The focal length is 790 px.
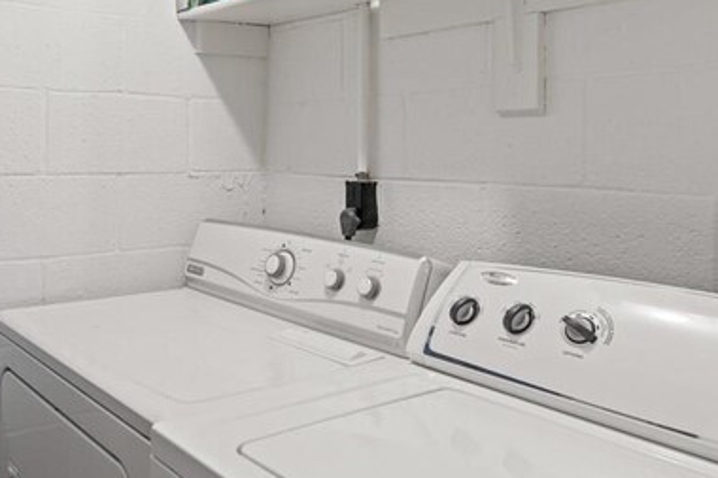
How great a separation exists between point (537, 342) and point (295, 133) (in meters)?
1.13

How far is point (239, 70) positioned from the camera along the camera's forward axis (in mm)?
2139

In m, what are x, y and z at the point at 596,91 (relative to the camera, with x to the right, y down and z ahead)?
(0.41, -0.25, 1.35)

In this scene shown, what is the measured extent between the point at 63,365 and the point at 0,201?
0.62 meters

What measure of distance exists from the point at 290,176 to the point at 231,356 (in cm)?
81

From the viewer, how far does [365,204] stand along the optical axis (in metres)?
1.81

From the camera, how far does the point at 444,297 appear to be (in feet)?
4.31

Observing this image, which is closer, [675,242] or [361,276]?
[675,242]

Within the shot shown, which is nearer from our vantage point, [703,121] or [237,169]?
[703,121]

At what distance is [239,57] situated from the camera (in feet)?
7.00

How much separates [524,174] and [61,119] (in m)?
1.10

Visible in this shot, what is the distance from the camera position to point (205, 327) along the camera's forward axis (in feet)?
5.30

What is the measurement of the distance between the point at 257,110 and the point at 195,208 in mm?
328

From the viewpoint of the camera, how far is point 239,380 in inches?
48.7

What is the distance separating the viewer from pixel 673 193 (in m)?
1.25

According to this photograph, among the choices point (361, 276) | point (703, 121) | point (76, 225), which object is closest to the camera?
point (703, 121)

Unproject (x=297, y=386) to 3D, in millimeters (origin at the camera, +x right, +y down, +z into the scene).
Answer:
(-94, 225, 1195)

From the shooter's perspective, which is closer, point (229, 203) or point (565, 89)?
point (565, 89)

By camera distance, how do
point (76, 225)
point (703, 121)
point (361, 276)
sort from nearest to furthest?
point (703, 121) < point (361, 276) < point (76, 225)

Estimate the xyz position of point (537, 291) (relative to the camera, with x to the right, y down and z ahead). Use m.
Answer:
(0.27, 0.08, 1.18)

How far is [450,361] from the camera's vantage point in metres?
1.24

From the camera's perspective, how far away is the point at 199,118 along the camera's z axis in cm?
208

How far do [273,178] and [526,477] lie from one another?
1.44 m
